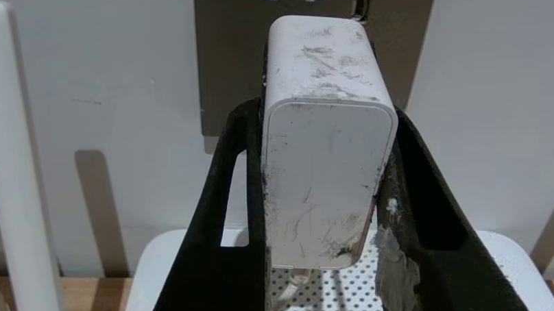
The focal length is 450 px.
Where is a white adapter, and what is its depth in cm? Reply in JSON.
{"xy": [329, 112], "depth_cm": 9.4}
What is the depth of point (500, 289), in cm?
7.3
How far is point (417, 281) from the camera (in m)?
0.078
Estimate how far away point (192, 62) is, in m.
0.191
